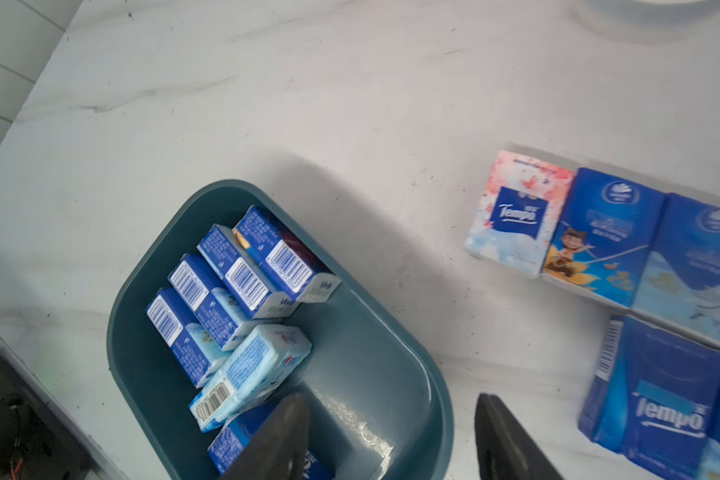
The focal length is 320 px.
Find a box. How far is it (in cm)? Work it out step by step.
Location: (612, 210)
Edge pixels: (585, 290), (623, 179)
Size in the image = sqrt((623 - 585)^2 + (290 - 179)^2) = 117 px
True size ≈ 7.3 cm
Distance from the camera = focal length * true size / size in the image = 320 * 7.3 / 117 = 20.0 cm
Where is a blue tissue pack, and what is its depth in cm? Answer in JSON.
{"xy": [659, 374], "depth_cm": 18.0}
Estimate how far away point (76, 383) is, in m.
0.310
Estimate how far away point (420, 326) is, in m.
0.244
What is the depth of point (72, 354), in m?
0.317
